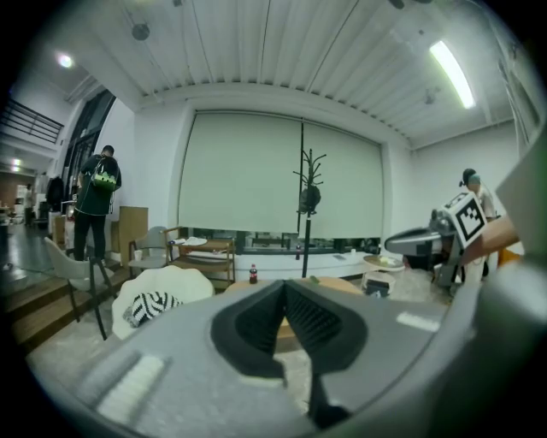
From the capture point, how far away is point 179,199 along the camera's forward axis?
4.956 feet

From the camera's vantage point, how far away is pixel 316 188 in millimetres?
1304

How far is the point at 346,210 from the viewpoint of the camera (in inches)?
75.83

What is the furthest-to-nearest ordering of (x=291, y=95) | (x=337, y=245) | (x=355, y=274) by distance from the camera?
(x=337, y=245), (x=355, y=274), (x=291, y=95)

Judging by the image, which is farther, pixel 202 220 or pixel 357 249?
pixel 357 249

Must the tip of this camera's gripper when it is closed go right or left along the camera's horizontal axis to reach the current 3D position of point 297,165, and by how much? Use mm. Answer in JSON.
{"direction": "right", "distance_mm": 239}

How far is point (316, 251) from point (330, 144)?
5.826 feet

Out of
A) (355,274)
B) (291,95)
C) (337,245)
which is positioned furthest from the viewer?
(337,245)

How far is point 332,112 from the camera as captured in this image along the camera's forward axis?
1.611 metres

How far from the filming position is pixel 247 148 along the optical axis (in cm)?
166.9

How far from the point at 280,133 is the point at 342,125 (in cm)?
109.8

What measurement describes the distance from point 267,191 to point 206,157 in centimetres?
98.6

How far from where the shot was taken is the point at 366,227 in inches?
78.89

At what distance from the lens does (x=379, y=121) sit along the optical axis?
1775mm

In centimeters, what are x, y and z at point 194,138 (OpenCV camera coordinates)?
(-125.6, -112.8, 153.0)

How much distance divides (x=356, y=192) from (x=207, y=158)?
2364 millimetres

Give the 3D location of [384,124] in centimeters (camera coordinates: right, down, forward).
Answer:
(205.0, -178.2, 180.6)

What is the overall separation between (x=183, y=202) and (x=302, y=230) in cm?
172.6

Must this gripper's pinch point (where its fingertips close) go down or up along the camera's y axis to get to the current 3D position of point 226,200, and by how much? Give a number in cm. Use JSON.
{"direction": "up", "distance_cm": 24.3}

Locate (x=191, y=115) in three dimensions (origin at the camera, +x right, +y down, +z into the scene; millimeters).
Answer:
(-1327, -1479, 1417)

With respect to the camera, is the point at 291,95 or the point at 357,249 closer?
the point at 291,95

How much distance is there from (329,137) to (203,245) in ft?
7.684

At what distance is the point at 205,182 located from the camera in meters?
1.581

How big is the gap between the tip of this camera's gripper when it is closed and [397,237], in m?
0.233

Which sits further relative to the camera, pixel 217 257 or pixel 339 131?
pixel 339 131

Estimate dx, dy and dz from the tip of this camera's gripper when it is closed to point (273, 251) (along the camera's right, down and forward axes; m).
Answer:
(-0.097, 0.500, 1.769)

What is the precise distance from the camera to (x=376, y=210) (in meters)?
2.051
